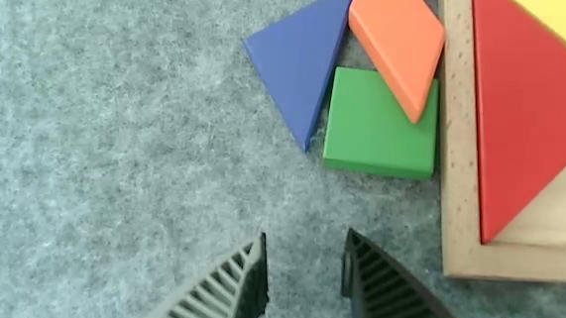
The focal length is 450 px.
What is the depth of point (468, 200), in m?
0.132
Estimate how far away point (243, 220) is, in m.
0.145
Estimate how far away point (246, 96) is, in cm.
15.4
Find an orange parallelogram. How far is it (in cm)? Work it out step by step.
Pixel: (397, 34)
Edge pixels: (370, 59), (436, 16)
Size in pixels = sqrt((436 - 370)^2 + (59 - 16)^2) = 79 px
True size: about 2.5 cm
Distance from the camera = focal length * true size / size in pixels = 450 * 2.5 / 79 = 14.2 cm
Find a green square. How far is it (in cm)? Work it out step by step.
Pixel: (382, 135)
Edge pixels: (328, 116), (437, 131)
Size in pixels = sqrt((437 - 328)^2 + (131 - 116)^2) = 110 px
True size: about 3.4 cm
Distance from the camera = focal length * true size / size in pixels = 450 * 3.4 / 110 = 13.9 cm
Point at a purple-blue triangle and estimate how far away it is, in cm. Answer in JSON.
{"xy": [296, 56], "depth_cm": 15.0}
